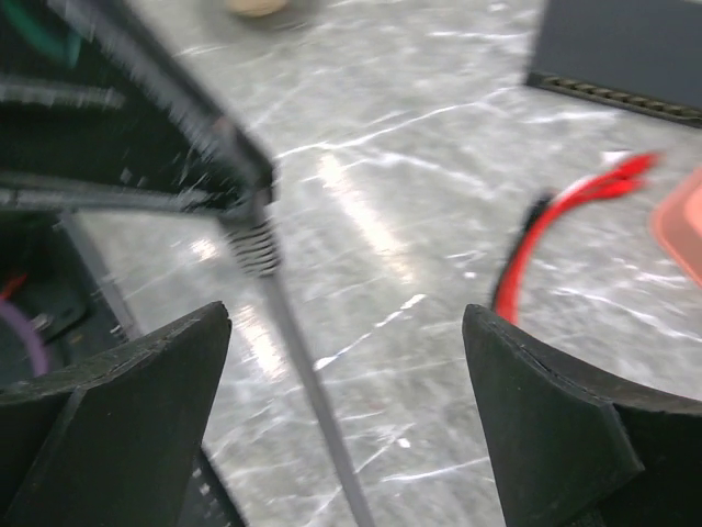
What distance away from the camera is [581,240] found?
1.160 ft

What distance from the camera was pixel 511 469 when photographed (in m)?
0.102

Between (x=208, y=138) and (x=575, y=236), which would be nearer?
(x=208, y=138)

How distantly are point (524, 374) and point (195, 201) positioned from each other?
0.087 meters

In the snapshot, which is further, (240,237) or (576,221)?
(576,221)

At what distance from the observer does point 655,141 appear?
36.6 centimetres

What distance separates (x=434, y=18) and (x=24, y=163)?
396mm

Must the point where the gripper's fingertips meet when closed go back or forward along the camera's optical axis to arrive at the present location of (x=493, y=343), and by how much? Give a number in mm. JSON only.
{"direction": "back", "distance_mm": 33}

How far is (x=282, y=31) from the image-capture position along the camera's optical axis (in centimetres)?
41.2

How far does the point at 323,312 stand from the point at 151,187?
0.259m

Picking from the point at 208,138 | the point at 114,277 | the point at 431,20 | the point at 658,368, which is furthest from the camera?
the point at 431,20

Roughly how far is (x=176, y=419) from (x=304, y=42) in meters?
0.389

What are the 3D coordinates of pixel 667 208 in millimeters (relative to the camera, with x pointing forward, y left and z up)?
(346, -250, 43)

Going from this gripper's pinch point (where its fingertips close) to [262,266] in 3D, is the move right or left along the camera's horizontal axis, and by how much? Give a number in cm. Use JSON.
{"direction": "left", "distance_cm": 2.2}

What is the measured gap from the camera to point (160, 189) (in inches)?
4.14

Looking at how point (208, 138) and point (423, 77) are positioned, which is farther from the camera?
point (423, 77)

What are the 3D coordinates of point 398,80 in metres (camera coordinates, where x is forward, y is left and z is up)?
(0.394, -0.036, 0.165)

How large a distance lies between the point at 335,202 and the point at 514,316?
175 mm

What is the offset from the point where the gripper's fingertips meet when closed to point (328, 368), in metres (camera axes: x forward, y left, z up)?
(0.198, 0.019, -0.067)

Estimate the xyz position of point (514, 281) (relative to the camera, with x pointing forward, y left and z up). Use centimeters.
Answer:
(34.0, -12.3, -1.6)

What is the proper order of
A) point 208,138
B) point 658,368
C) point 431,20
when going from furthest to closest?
point 431,20, point 658,368, point 208,138

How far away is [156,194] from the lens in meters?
0.105

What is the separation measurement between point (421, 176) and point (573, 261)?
0.470ft

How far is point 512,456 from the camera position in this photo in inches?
3.99

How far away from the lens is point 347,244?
0.366 metres

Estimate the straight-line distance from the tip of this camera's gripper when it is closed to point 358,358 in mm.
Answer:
207

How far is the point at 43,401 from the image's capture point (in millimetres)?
67
